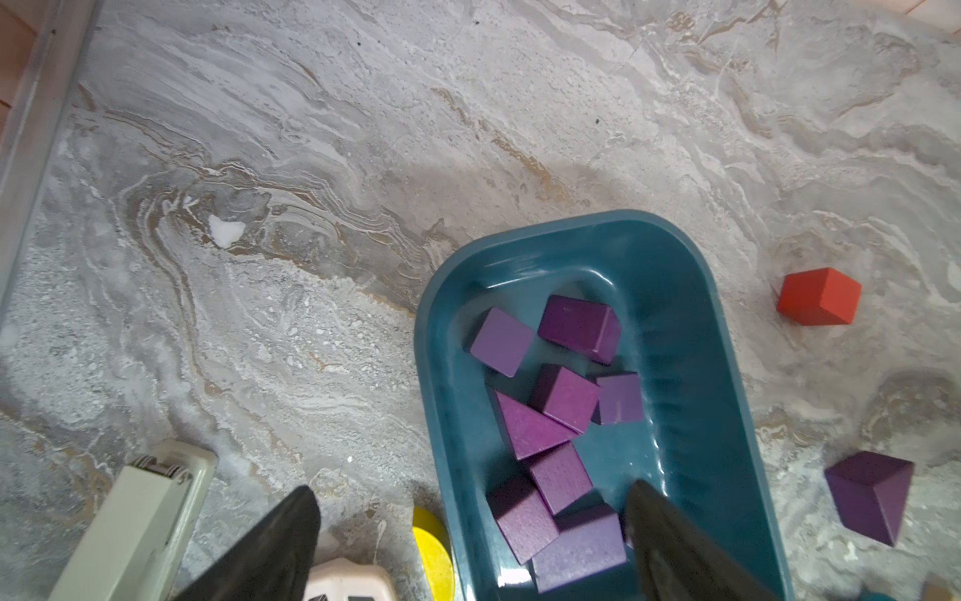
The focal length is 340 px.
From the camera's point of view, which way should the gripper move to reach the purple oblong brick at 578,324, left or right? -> right
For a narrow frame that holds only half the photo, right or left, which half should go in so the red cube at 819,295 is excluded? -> left
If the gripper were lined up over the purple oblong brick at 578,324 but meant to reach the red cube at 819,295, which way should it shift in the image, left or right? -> right
